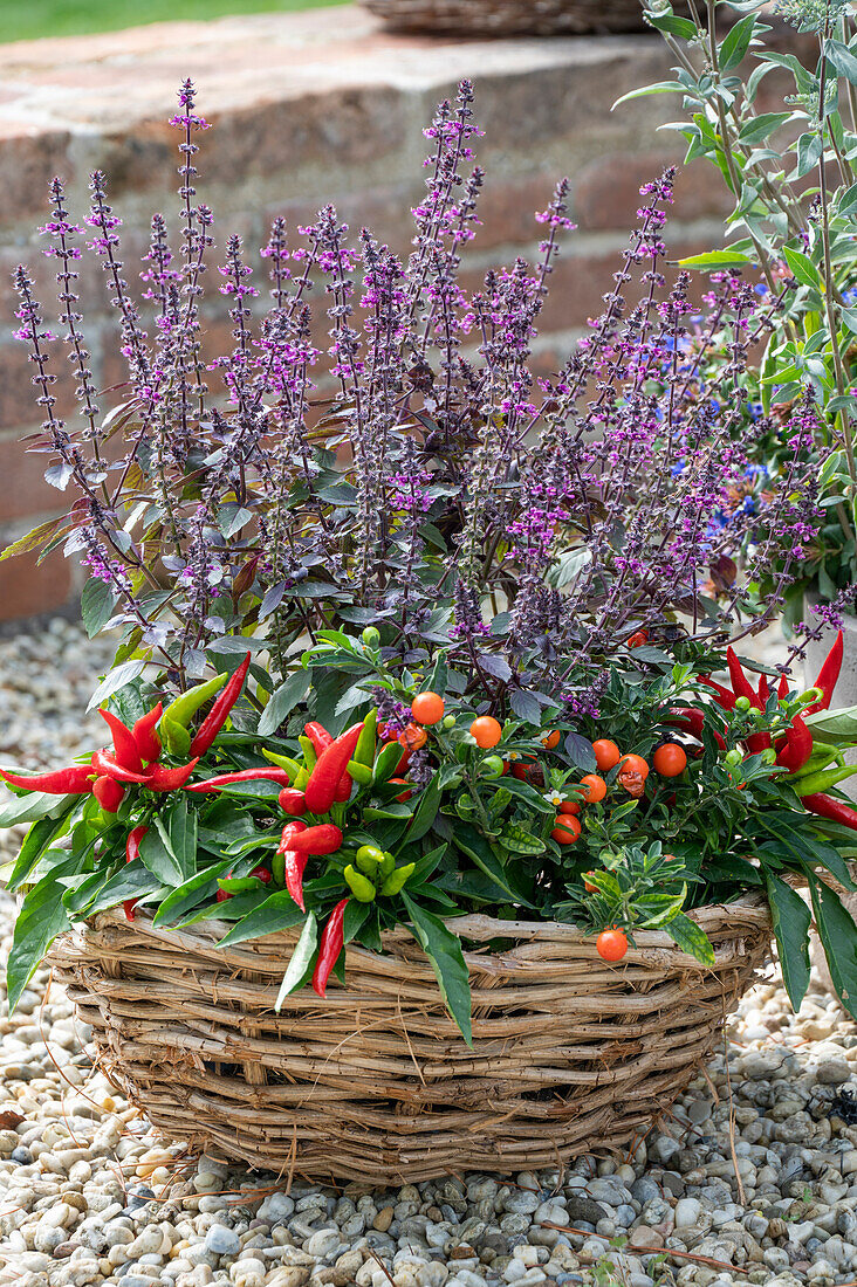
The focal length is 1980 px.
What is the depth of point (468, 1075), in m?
1.270
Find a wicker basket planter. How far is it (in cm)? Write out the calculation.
Location: (408, 1044)
Edge pixels: (98, 1044), (717, 1033)
Size in the image = sqrt((717 - 98)^2 + (1044 - 1033)^2) = 619 px
True size ≈ 39.7 cm
Depth = focal length * true size / size in the image = 1980 * 39.7 / 619 = 127.0 cm
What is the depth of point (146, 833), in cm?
128.7
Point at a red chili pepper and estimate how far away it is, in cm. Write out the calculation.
Location: (241, 777)
Edge pixels: (186, 787), (286, 772)
Size in the image = sqrt((286 - 186)^2 + (787 - 772)^2) = 101 px
True size ≈ 6.5 cm
Depth = focal length * true size / size in the image = 1980 * 6.5 / 101 = 127.4 cm
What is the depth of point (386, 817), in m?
1.243
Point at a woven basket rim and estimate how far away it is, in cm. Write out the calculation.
Location: (480, 929)
Edge pixels: (73, 929), (768, 924)
Size in the image = sqrt((768 - 73)^2 + (929 - 924)^2) = 695 px
True size ≈ 43.6 cm
Depth = focal length * true size / size in the image = 1980 * 43.6 / 695 = 124.2 cm
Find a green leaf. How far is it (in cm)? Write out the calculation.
Location: (444, 963)
Edge pixels: (406, 893), (472, 1044)
Size in the image = sqrt((472 - 406)^2 + (1044 - 893)^2) = 165 px
True size ≈ 9.9 cm
Depth = focal length * true size / size in the image = 1980 * 9.9 / 165 = 118.8 cm
